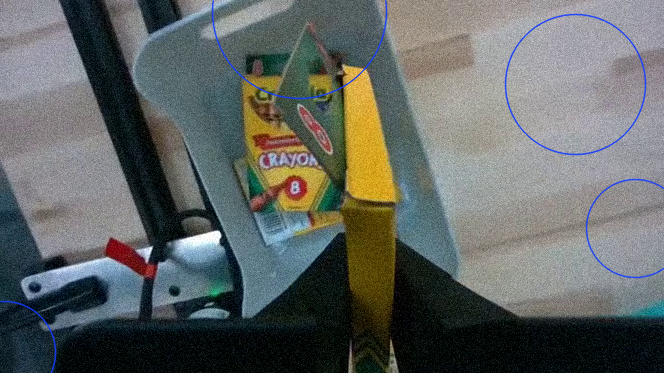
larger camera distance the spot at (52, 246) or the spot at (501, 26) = the spot at (52, 246)
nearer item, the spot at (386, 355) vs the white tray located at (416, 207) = the spot at (386, 355)
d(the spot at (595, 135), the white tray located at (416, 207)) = 144 mm
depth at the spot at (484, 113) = 253 mm
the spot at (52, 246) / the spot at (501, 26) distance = 408 mm
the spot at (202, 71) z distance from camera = 218 mm
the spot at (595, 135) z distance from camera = 251 mm
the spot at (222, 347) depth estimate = 36 mm
